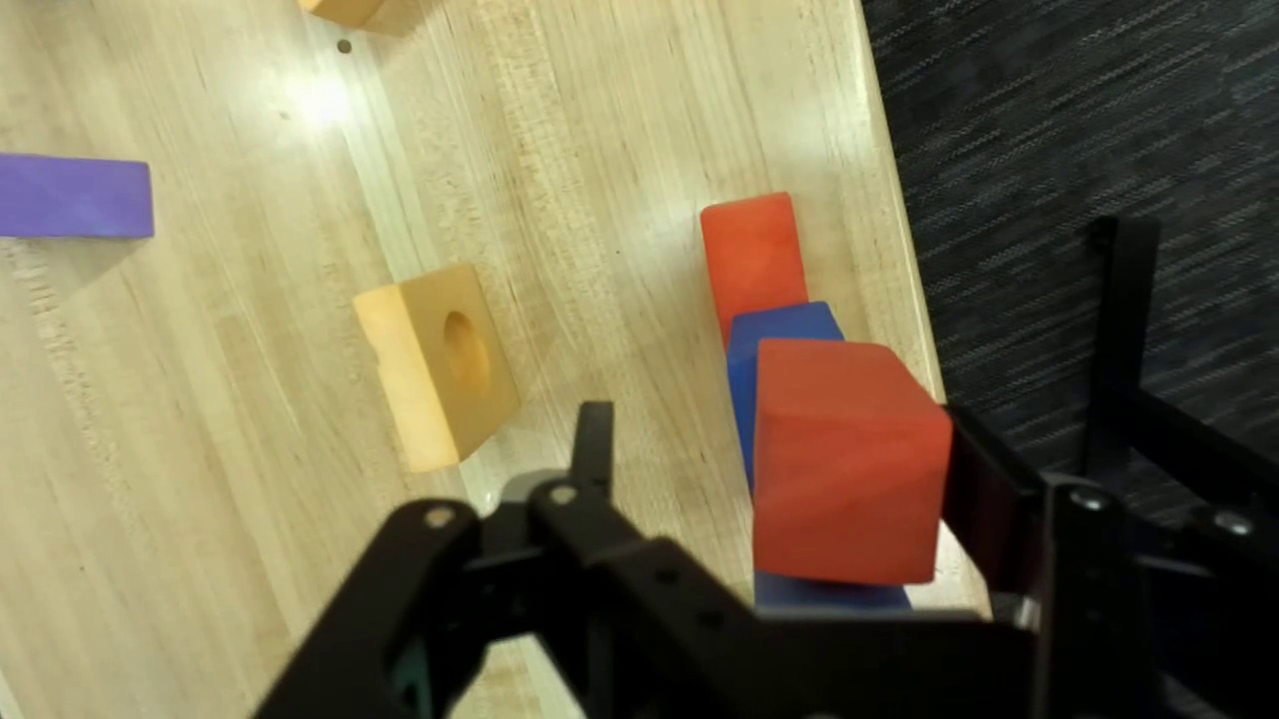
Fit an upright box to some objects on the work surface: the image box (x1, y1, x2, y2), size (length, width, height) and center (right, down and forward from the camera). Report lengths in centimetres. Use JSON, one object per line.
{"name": "yellow wooden block", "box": [354, 264, 520, 471], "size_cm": [7.2, 2.5, 7.9], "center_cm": [-8.0, -0.2, 31.8]}

